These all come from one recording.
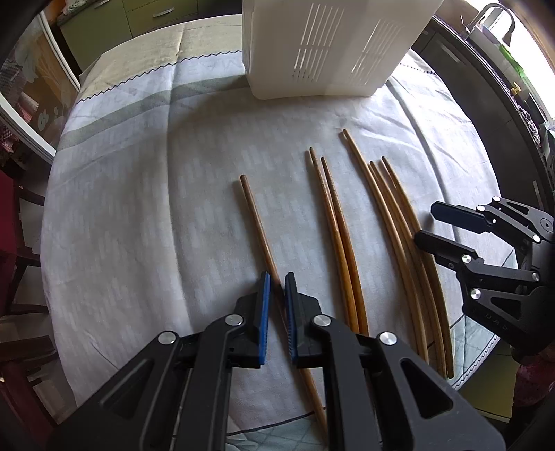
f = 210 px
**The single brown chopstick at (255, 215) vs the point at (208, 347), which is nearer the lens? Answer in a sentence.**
In this photo, of the single brown chopstick at (255, 215) and the point at (208, 347), the one closer to the camera is the point at (208, 347).

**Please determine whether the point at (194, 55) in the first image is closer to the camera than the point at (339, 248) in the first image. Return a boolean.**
false

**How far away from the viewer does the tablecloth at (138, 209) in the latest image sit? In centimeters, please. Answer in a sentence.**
The depth at the tablecloth at (138, 209) in the latest image is 12.8 centimeters.

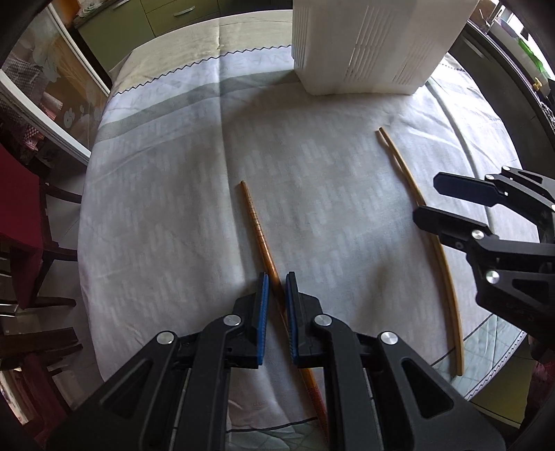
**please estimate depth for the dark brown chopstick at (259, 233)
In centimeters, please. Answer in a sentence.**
The depth of the dark brown chopstick at (259, 233) is 13.4 centimeters.

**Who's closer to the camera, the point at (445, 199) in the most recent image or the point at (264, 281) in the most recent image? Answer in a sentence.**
Between the point at (445, 199) in the most recent image and the point at (264, 281) in the most recent image, the lens is nearest to the point at (264, 281) in the most recent image.

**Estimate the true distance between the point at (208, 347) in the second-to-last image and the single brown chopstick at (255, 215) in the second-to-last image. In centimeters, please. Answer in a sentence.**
In the real scene, the point at (208, 347) in the second-to-last image and the single brown chopstick at (255, 215) in the second-to-last image are separated by 8.8 centimeters, point to point.

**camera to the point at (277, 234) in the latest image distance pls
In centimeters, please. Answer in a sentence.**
Looking through the camera, the point at (277, 234) in the latest image is about 13.5 centimeters away.

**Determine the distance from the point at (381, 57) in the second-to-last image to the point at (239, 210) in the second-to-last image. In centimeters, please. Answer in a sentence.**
A straight line from the point at (381, 57) in the second-to-last image to the point at (239, 210) in the second-to-last image would be 17.5 centimeters long.

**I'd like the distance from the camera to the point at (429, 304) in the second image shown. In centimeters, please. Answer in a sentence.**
As far as I can tell, the point at (429, 304) in the second image shown is 12.4 centimeters from the camera.

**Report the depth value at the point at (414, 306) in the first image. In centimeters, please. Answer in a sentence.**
The range from the camera to the point at (414, 306) in the first image is 13.4 centimeters.

